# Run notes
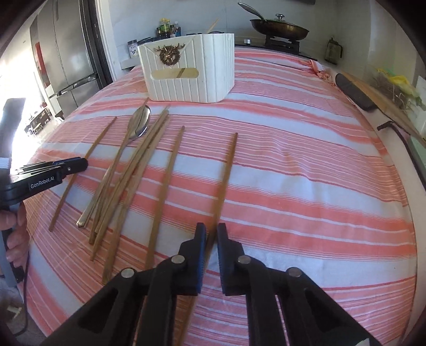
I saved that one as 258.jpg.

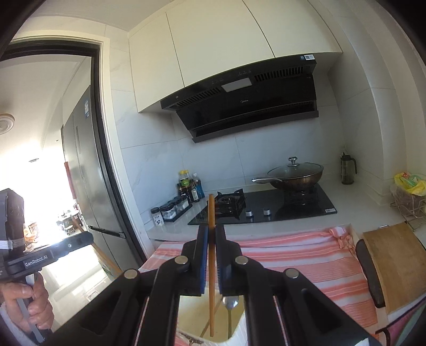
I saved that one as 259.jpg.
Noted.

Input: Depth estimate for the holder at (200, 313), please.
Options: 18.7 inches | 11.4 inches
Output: 11.4 inches
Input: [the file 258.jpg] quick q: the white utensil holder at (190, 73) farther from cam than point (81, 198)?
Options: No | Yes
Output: Yes
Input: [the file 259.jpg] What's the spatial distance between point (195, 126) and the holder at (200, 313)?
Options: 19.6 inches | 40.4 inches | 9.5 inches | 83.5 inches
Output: 40.4 inches
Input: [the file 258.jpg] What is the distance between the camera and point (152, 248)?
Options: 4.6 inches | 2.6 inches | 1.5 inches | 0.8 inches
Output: 4.6 inches
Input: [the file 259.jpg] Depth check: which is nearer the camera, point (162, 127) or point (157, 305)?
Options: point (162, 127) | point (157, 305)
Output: point (157, 305)
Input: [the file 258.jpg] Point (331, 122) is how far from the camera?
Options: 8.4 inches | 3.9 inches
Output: 8.4 inches
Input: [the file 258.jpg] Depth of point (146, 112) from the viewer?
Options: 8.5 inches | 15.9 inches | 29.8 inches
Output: 8.5 inches
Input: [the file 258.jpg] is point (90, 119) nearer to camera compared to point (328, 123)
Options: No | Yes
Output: No
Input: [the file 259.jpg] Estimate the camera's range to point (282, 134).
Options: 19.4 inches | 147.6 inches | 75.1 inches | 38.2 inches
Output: 38.2 inches
